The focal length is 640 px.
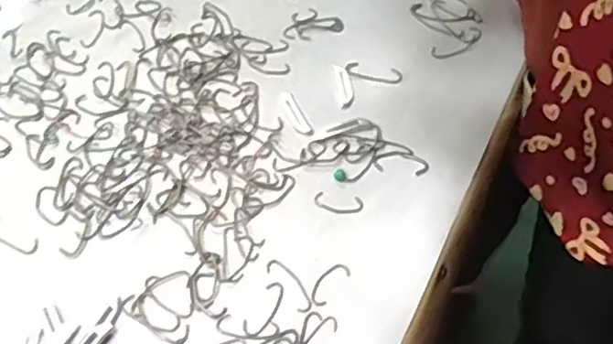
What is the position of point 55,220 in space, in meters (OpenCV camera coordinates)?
(-0.164, 0.032, 0.418)

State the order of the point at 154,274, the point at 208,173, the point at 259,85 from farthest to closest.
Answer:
the point at 259,85 → the point at 208,173 → the point at 154,274

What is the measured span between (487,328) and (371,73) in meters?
0.843

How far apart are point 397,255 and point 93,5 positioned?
12.67 inches

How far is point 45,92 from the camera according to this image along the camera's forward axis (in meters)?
0.474

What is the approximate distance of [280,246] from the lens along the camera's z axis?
16.33 inches

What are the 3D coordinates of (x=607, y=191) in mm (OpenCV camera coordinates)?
(206, 13, 439)

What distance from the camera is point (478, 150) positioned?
45.2 centimetres

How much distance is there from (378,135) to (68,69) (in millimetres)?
241

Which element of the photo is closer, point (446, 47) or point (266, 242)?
point (266, 242)

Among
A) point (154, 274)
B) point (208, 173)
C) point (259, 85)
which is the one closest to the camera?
point (154, 274)

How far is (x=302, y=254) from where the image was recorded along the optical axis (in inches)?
16.24

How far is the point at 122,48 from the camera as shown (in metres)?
0.501

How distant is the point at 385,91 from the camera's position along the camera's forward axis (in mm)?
486

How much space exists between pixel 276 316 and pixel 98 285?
0.112 m

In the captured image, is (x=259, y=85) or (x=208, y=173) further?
(x=259, y=85)

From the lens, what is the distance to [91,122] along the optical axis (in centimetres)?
46.2

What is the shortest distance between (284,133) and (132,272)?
144 mm

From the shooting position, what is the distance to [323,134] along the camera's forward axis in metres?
0.464

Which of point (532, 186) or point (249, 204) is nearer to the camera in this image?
point (249, 204)

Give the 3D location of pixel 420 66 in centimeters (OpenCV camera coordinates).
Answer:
(8.9, -8.3, 50.3)

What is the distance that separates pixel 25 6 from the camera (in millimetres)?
519

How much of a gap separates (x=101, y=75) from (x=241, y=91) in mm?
107
